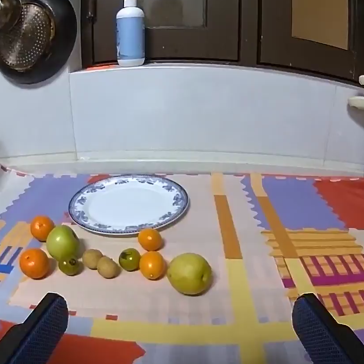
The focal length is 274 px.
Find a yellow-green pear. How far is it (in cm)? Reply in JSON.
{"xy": [189, 273], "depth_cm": 29.1}
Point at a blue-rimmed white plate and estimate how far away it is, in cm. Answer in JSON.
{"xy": [181, 192], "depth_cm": 51.1}
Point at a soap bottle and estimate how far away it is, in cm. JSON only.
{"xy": [131, 30], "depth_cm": 44.8}
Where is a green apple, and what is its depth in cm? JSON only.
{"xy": [62, 241], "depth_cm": 33.2}
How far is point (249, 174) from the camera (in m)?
0.58
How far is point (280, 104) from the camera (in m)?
0.52
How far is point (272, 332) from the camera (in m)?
0.26
